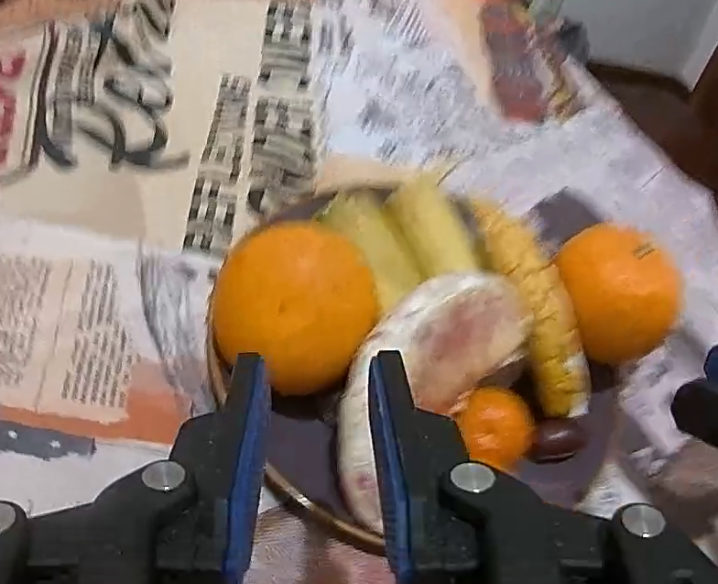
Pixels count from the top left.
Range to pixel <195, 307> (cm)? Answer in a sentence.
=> Pixel <195, 307> appears at a camera distance of 24.1 cm.
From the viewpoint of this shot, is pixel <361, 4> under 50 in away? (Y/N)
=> Y
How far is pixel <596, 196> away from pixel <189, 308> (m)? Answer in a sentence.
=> The actual distance between pixel <596, 196> and pixel <189, 308> is close to 0.286 m.
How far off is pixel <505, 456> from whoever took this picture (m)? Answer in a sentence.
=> Looking through the camera, pixel <505, 456> is about 0.205 m away.
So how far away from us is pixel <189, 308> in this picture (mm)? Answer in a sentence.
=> The camera sees pixel <189, 308> at a depth of 240 mm.
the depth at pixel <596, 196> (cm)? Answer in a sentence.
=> The camera sees pixel <596, 196> at a depth of 37.1 cm.
